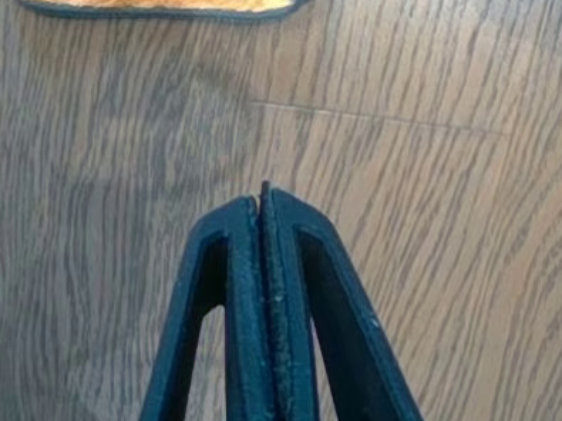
distance camera the point at <512, 39>
Give it in mm. No need to be exact.
435 millimetres
distance the point at <130, 340> and the point at <285, 39>
Give it in mm. No need to be exact.
173 millimetres
900 millimetres — is the point at <93, 390> closer than that to the camera? Write 1 for yes and 0 for no.
1
Depth of the point at <130, 340> from the viewer? Give it in mm. No need to be exact.
471 millimetres
I need to know: is the point at <420, 114> over 250 millimetres from the camera? Write 1 for yes and 0 for no.
1
